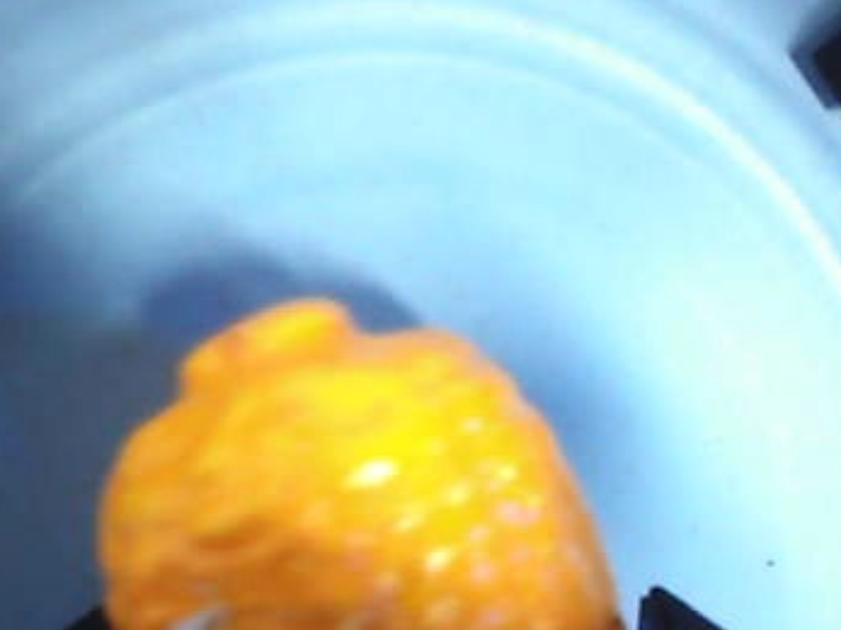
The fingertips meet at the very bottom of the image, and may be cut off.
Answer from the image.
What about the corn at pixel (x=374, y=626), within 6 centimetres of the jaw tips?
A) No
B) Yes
B) Yes
